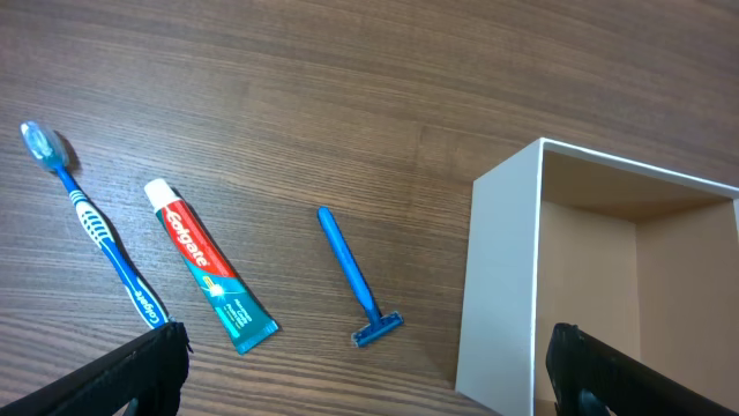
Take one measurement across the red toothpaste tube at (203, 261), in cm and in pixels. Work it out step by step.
Physical size: about 14.6 cm
Opposite edges: (149, 182), (260, 342)
Size in pixels = sqrt((260 - 149)^2 + (342 - 182)^2) = 195 px
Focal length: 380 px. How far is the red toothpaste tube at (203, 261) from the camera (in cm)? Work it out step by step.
Distance = focal length * physical size / size in pixels = 380 * 14.6 / 195 = 28.5 cm
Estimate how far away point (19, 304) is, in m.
0.260
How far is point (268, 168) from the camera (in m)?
0.320
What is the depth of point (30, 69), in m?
0.300
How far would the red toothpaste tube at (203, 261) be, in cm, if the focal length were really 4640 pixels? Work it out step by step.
Distance = focal length * physical size / size in pixels = 4640 * 14.6 / 195 = 347.4 cm
